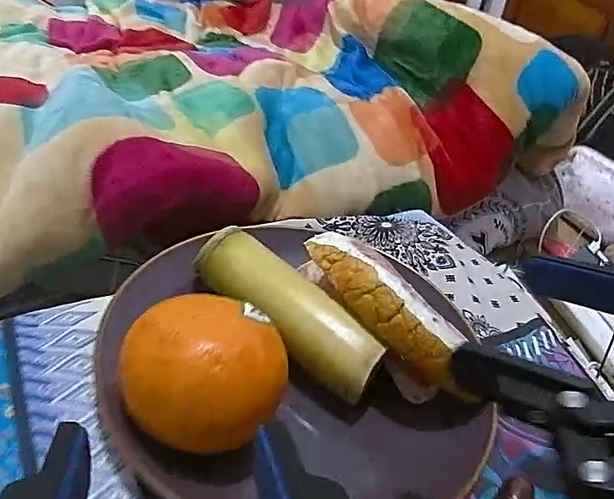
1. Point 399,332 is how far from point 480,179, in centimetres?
46.4
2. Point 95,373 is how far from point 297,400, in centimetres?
9.3
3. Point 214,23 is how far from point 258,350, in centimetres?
90.9
